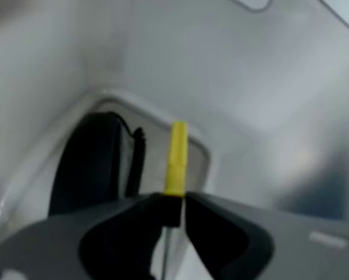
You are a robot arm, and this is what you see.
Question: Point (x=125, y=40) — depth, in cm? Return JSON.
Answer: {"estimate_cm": 15}

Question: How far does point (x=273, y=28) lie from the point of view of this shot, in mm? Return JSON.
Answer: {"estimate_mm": 93}

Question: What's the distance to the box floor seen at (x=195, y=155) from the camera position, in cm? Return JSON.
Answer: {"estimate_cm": 23}

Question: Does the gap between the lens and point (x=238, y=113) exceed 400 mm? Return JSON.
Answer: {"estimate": false}

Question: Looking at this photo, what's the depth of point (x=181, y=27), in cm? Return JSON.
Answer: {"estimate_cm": 12}

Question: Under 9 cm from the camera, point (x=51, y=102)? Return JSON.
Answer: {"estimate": false}

